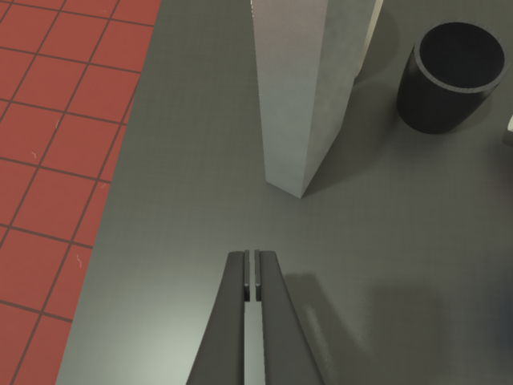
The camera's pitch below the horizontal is 69 deg.
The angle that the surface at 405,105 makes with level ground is 84 deg.
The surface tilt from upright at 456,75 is 7 deg.
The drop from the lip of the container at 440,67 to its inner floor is 4.6 centimeters.
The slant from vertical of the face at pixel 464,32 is 0 deg.
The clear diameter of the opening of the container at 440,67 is 4.6 centimeters.
